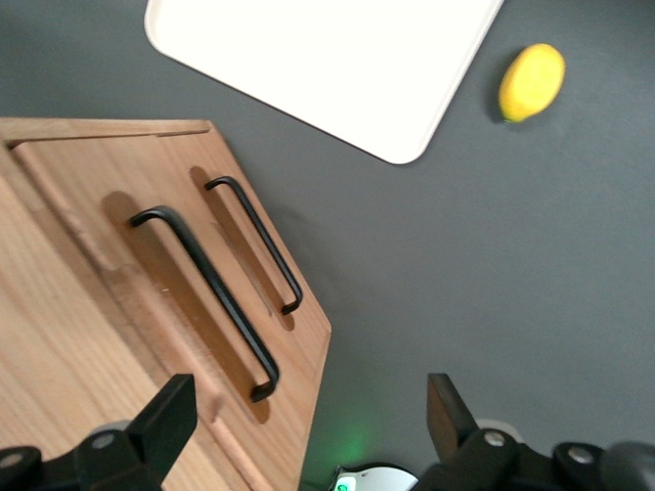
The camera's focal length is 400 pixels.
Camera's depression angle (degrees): 70
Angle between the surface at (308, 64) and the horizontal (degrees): 1
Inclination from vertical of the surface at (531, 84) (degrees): 84
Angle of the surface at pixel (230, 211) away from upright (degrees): 0
